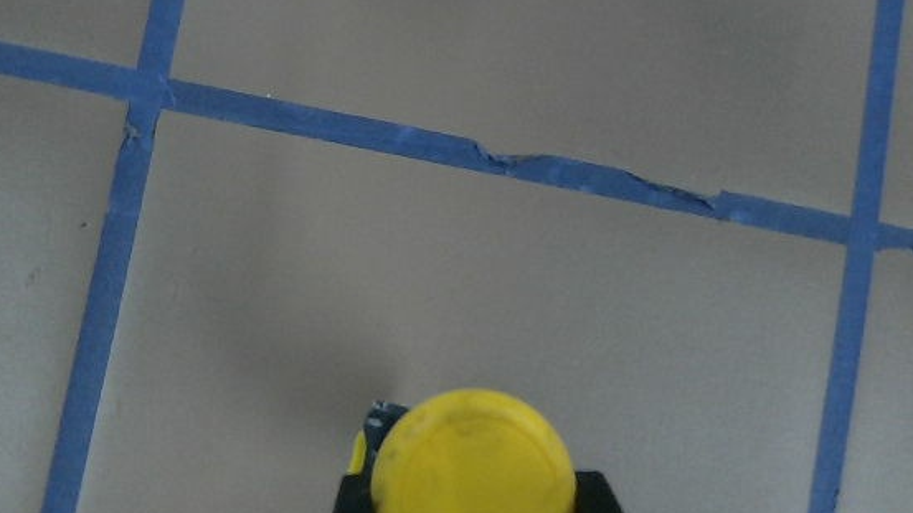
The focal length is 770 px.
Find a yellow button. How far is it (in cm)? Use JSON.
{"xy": [471, 482], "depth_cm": 14.2}
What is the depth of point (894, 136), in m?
0.26
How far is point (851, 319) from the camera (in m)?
0.25
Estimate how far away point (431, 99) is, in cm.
24.5
